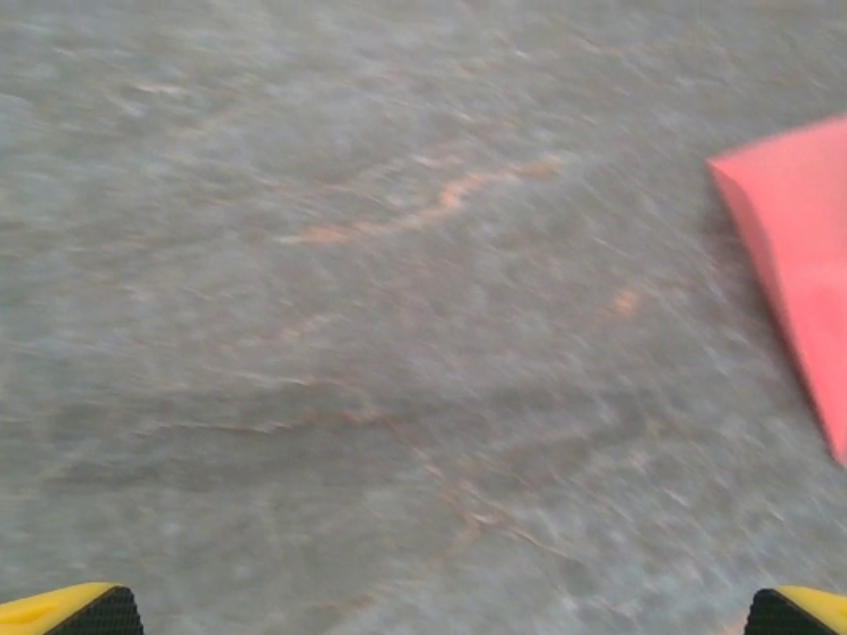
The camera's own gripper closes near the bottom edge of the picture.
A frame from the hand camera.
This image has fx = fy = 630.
In the gripper's own frame, what is the left/right and up/down move toward the paper plane located at (790, 186) (cm)? Reply in plain English.
The in-plane displacement between the gripper axis and the paper plane located at (790, 186) amounts to 22.7 cm right and 1.1 cm up.
how far till the fingertips are even with the paper plane located at (790, 186)
(Unit: cm) Reply in plain English.
The fingertips would come level with the paper plane located at (790, 186) after a forward move of 35.7 cm.
